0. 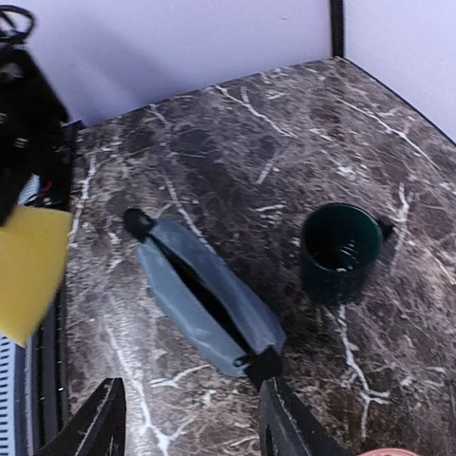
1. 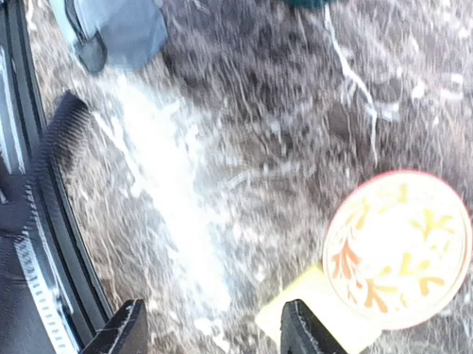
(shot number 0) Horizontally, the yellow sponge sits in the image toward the left.
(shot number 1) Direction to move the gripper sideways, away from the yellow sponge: left.
